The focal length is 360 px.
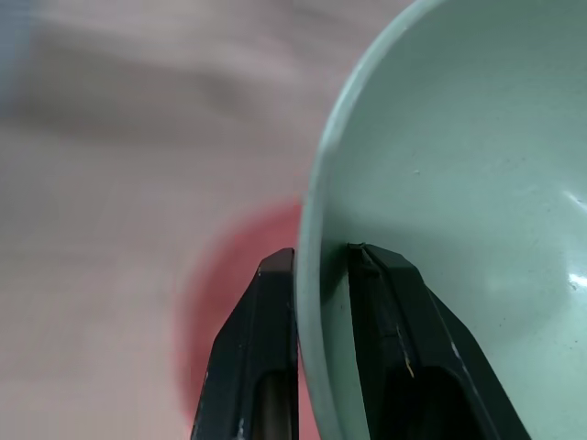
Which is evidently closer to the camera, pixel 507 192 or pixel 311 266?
pixel 311 266

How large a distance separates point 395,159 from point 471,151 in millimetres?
28

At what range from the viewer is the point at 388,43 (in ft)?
0.21

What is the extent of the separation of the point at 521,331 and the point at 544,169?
0.05m

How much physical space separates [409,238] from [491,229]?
30 millimetres

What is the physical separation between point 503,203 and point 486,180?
10 mm

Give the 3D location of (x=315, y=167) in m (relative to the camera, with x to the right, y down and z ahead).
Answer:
(0.005, -0.010, 0.069)

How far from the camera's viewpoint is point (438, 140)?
102mm

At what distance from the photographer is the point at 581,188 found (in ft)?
0.37

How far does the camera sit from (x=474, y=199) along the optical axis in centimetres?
11.1

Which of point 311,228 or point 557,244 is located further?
point 557,244

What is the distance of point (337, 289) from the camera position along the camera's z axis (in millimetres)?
90

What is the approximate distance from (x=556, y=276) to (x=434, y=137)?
6.5 centimetres

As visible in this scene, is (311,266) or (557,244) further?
(557,244)

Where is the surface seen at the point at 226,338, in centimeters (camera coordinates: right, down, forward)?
(-1.1, 2.1, 6.4)

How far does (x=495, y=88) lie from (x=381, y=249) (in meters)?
0.06

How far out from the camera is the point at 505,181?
0.11 metres

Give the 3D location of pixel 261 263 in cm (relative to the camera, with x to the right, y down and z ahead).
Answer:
(-0.6, 1.0, 7.9)

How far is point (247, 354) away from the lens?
2.37 inches

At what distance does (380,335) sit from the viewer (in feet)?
0.21

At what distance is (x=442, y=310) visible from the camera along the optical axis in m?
0.07
